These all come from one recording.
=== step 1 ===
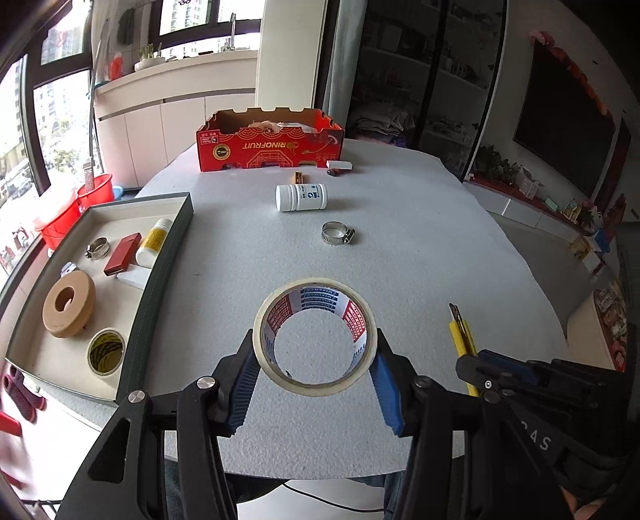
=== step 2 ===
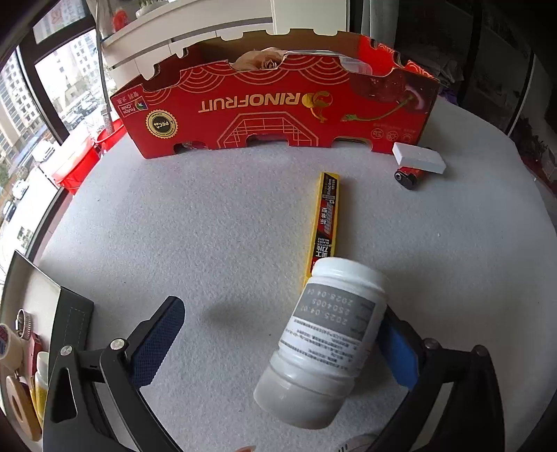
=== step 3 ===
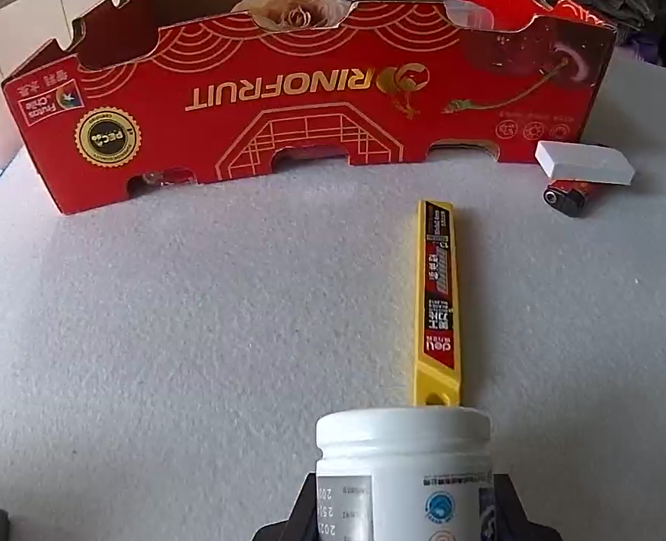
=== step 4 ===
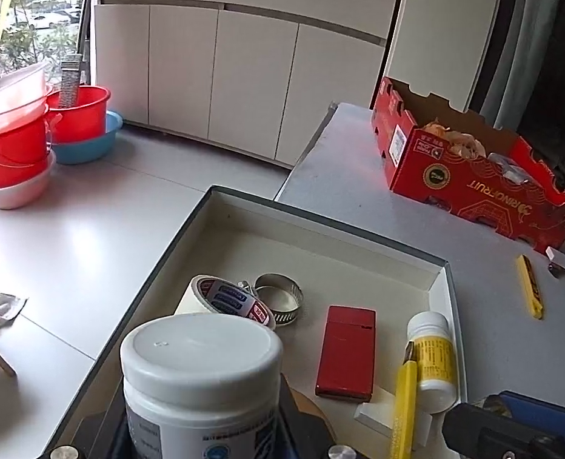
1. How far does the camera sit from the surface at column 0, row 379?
Its depth is about 0.594 m.
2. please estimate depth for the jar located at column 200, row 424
0.066 m or so.
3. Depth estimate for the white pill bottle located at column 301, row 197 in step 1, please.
About 0.326 m from the camera.
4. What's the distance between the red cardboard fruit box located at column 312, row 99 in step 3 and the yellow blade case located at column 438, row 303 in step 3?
Just about 0.110 m.
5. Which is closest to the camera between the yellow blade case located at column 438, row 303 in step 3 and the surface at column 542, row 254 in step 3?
the yellow blade case located at column 438, row 303 in step 3
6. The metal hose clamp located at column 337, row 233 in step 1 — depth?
Maybe 0.323 m.
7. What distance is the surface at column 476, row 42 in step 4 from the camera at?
Depth: 0.848 m.
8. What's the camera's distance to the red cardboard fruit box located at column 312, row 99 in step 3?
Roughly 0.200 m.
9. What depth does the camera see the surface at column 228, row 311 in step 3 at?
The camera is 0.173 m from the surface at column 228, row 311 in step 3.
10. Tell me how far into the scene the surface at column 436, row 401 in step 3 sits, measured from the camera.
It's 0.138 m away.
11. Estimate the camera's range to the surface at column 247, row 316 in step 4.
The camera is 0.214 m from the surface at column 247, row 316 in step 4.
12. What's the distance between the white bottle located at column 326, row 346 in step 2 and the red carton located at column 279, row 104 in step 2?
Roughly 0.161 m in a straight line.
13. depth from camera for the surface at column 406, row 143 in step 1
1.156 m or so.
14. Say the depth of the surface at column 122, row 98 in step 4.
About 1.450 m.
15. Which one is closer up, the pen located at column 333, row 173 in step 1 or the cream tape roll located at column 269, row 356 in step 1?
The cream tape roll, by the look of it.
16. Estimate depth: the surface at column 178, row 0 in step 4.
The surface at column 178, row 0 in step 4 sits about 1.138 m away.
